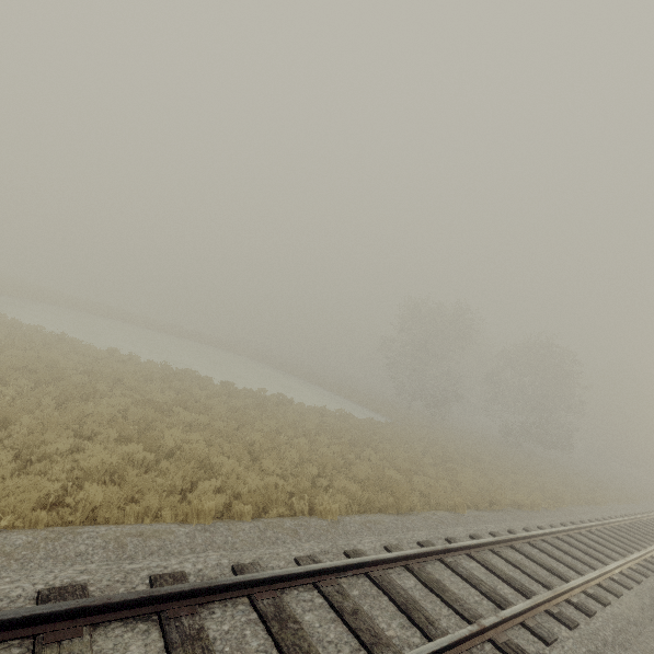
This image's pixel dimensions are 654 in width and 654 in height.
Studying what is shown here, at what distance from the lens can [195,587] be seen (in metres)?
3.90

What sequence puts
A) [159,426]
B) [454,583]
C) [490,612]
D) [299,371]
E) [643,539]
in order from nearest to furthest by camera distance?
[490,612] < [454,583] < [159,426] < [643,539] < [299,371]

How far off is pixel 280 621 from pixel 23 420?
23.8 ft

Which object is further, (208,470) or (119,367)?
(119,367)

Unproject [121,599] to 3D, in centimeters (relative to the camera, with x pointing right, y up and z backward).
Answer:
(-207, -275, -343)

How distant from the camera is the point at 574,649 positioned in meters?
5.60

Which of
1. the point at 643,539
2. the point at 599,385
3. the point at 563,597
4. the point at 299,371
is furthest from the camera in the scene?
the point at 599,385

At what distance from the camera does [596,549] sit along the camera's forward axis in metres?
10.9

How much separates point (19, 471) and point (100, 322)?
104 feet

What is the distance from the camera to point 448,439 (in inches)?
1080

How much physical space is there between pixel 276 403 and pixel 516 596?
13569 mm

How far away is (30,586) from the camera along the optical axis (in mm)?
3492

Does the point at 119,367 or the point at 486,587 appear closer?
the point at 486,587

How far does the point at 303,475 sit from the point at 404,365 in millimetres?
34664

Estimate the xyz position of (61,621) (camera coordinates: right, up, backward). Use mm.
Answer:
(-2466, -2749, -3164)

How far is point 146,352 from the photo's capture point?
87.2 feet

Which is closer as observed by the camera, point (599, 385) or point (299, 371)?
point (299, 371)

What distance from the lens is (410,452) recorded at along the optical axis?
1724cm

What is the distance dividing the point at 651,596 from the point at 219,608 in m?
11.1
